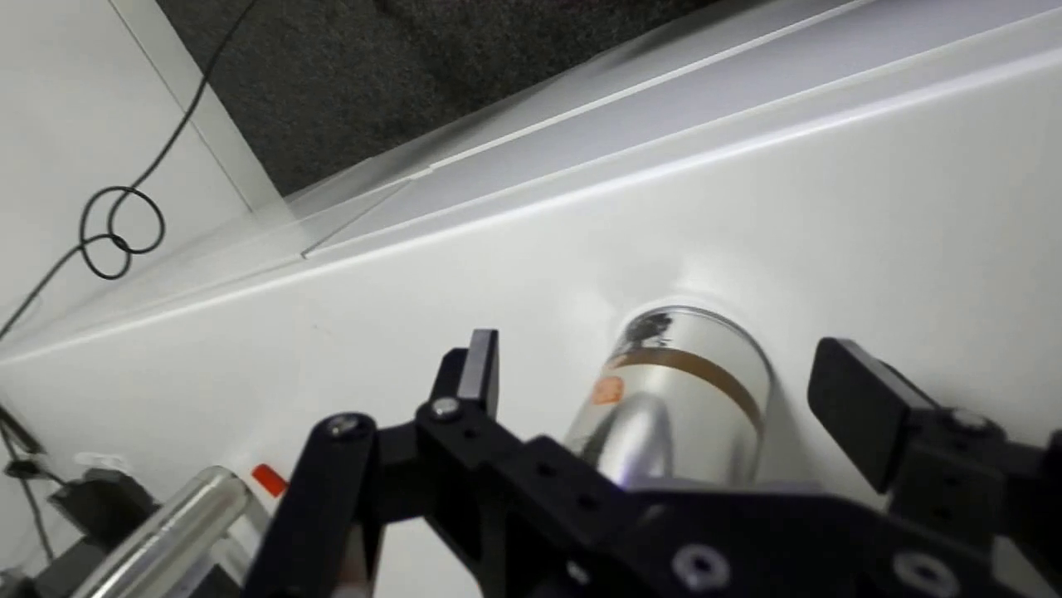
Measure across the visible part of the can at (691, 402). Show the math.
True size ≈ 7.1 cm
Edges: (594, 384), (766, 416)
Size in the image = √((766 − 594)² + (416 − 384)²) = 175 px
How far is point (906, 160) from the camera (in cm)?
18.6
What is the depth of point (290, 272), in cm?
40.1
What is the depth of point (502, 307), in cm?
31.0
